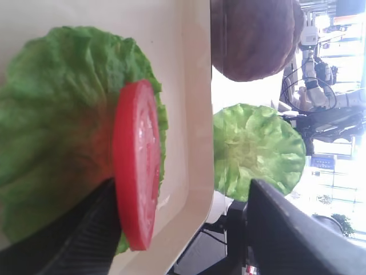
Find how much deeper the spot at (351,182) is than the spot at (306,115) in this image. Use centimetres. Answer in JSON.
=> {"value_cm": 312.6}
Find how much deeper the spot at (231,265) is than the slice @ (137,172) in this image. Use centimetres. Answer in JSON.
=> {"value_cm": 37.2}
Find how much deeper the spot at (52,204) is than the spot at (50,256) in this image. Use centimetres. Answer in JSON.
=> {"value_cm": 5.4}
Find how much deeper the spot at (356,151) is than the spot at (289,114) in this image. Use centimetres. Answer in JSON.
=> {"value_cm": 301.3}
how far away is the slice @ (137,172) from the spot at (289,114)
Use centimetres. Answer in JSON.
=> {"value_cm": 143.3}
